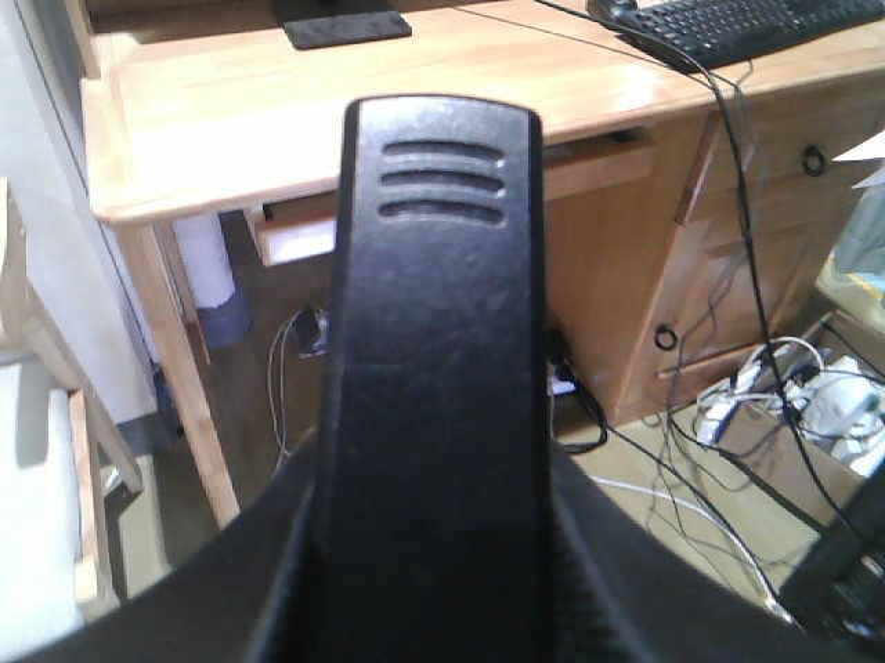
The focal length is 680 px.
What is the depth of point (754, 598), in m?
1.150
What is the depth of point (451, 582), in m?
0.085
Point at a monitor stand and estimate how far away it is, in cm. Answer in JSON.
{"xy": [314, 24], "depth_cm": 99.4}
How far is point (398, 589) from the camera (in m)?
0.084
